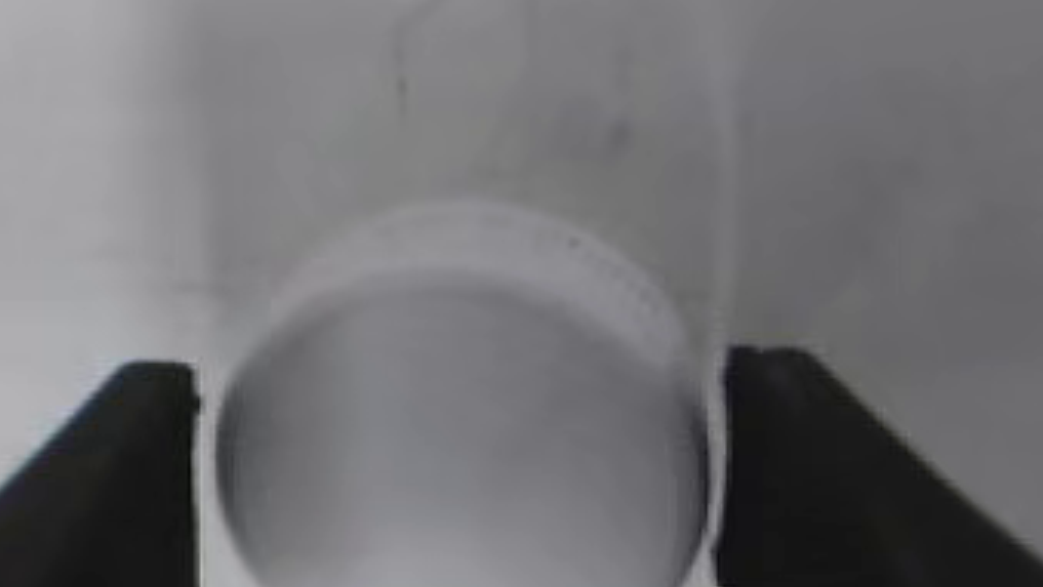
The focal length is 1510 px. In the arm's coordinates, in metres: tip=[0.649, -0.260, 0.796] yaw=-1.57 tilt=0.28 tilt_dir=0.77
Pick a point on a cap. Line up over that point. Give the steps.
Cap: at (463, 462)
Going straight down, the gripper lands at: (460, 469)
Offset right in the picture ≈ 0.001 m
Offset up in the picture ≈ 0.004 m
Picture right, in the arm's axes = (cos(yaw), sin(yaw)) = (cos(-1.57), sin(-1.57)) = (0.001, -1.000)
Picture up, in the arm's axes = (-sin(yaw), cos(yaw)) = (1.000, 0.001)
Move = offset right · picture right + offset up · picture up = 0.001 · (0.001, -1.000) + 0.004 · (1.000, 0.001) = (0.004, -0.001) m
Goal = tip + move = (0.649, -0.260) + (0.004, -0.001) = (0.653, -0.261) m
Distance to move = √(0.004² + (-0.001)²) = 0.004 m
Lined up to begin with (within 0.02 m)? 0.004 < 0.02, so yes
